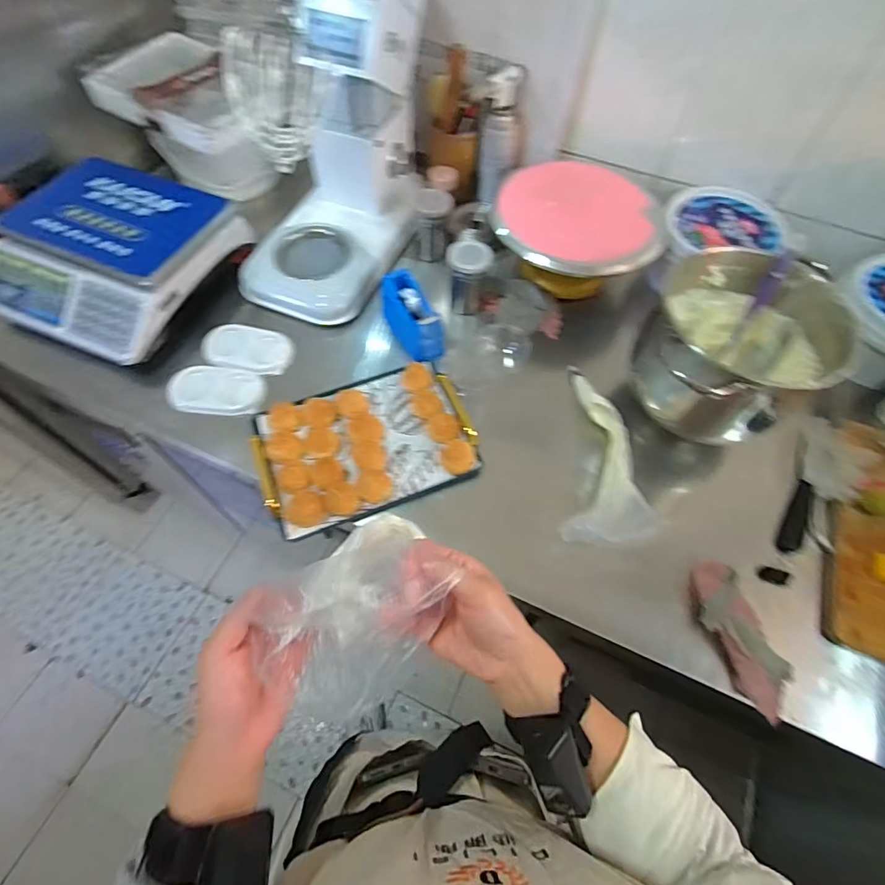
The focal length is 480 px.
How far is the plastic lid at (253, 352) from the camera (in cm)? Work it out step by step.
Edge pixels: (202, 339), (293, 358)
Physical size ≈ 15.7 cm
Apparent size = √((293 − 202)² + (358 − 339)²) = 93 px
Distance = focal length × physical size ÷ apparent size = 480 × 15.7 ÷ 93 = 81.0 cm
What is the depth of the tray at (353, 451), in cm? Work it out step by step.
Edge pixels: (259, 484), (469, 416)
Physical size ≈ 32.8 cm
Apparent size = √((469 − 259)² + (484 − 416)²) = 221 px
Distance = focal length × physical size ÷ apparent size = 480 × 32.8 ÷ 221 = 71.2 cm
